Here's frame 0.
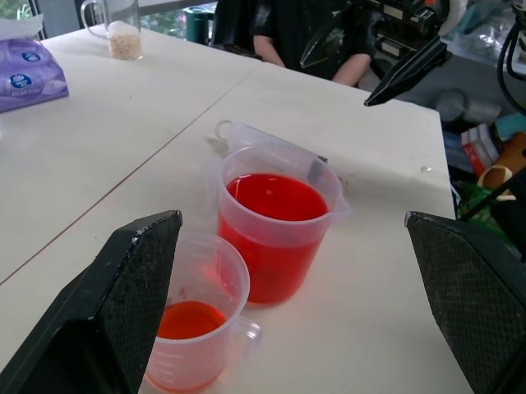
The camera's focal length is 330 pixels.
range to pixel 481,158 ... 1.386 meters
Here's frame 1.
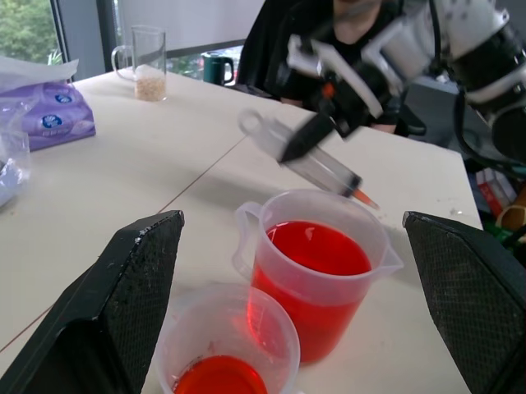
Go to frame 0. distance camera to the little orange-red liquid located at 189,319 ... 0.229 meters
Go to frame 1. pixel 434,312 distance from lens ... 0.081 meters
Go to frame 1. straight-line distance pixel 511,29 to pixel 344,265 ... 0.231 meters
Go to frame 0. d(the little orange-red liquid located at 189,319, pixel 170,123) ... 0.295 meters
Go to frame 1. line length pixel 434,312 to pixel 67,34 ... 1.071 meters
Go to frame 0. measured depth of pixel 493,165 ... 1.348 meters
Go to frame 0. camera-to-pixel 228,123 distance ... 0.465 meters
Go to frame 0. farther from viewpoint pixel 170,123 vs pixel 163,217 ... pixel 170,123
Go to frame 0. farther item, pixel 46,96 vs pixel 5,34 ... pixel 46,96
